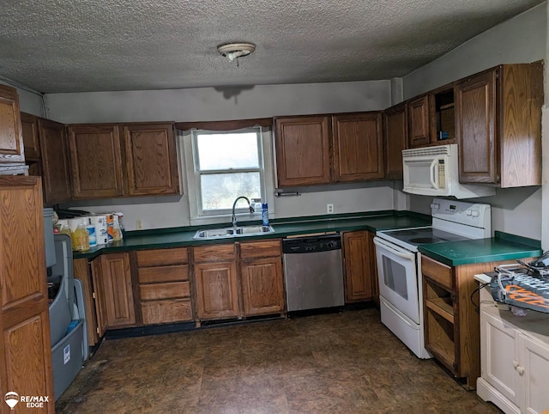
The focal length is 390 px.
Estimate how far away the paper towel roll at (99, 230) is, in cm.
372.3
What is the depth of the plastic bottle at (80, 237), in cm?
343.8
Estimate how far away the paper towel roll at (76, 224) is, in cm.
355.1
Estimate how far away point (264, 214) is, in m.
4.221
